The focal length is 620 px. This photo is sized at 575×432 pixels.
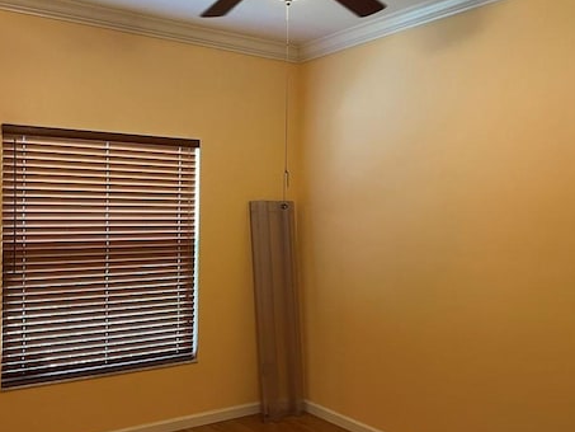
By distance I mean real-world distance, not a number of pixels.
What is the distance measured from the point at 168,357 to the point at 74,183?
1263mm

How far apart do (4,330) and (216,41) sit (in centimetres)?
222

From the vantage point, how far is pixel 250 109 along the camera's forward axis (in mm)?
4296

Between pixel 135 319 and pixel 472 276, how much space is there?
2.01m

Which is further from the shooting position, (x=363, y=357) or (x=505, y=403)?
(x=363, y=357)

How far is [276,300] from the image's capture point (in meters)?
4.27

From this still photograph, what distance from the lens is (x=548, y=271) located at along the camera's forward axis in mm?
3062

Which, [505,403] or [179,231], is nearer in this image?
[505,403]

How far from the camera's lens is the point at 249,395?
4314mm

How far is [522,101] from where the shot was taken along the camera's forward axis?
3172mm

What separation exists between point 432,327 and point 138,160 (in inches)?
78.6

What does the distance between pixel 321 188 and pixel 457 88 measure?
47.7 inches

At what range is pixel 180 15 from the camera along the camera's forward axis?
3.76 metres

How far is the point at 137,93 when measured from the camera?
3.78 m

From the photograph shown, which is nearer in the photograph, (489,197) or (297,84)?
(489,197)

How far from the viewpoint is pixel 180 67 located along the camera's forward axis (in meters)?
3.97

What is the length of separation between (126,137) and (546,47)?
7.61 feet

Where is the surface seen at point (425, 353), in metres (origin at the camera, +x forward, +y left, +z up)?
(3.64, -0.79, -0.79)

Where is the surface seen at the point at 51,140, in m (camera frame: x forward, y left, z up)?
(3.47, 1.34, 0.43)

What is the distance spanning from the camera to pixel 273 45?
436 cm

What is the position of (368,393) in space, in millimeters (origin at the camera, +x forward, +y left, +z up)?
(3982, -510, -1118)
